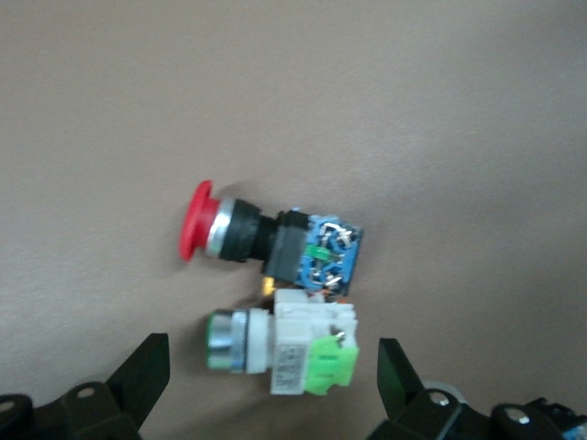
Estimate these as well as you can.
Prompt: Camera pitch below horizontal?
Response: about 81 deg

